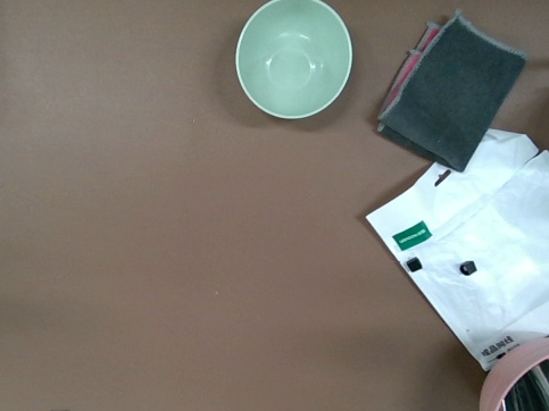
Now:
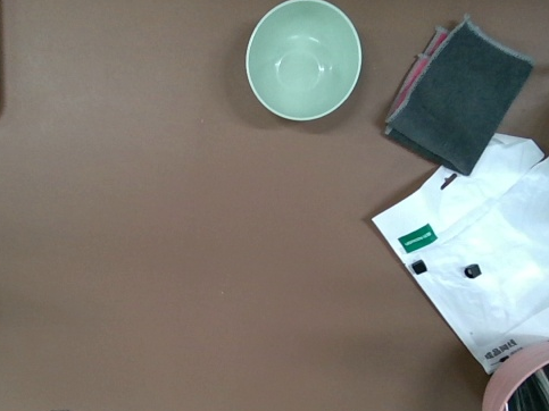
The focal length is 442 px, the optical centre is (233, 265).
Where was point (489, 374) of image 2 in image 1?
[486, 371]
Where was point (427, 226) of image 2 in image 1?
[422, 223]
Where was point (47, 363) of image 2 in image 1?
[42, 366]
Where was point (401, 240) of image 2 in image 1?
[396, 237]
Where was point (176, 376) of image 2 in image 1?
[172, 377]
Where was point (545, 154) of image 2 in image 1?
[539, 149]
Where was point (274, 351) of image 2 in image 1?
[270, 351]
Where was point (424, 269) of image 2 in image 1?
[419, 267]
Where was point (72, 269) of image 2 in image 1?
[65, 271]
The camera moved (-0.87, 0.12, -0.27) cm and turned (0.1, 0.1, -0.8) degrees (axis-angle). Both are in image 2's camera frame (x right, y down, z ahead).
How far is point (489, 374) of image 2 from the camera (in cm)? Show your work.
In image 1: (486, 371)
Lens distortion: small
Without the rotation = (486, 371) rotated by (-0.1, -0.1, 0.8) degrees = (484, 375)
Disparity in x = 484 - 489 = -5 px, too small to triangulate
Estimated depth ≈ 57.9 cm
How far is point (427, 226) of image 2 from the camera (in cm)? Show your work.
In image 1: (422, 223)
Lens distortion: small
Without the rotation = (422, 223) rotated by (-0.1, -0.1, 0.8) degrees = (422, 226)
Disparity in x = 422 - 427 = -5 px, too small to triangulate
Estimated depth ≈ 53.5 cm
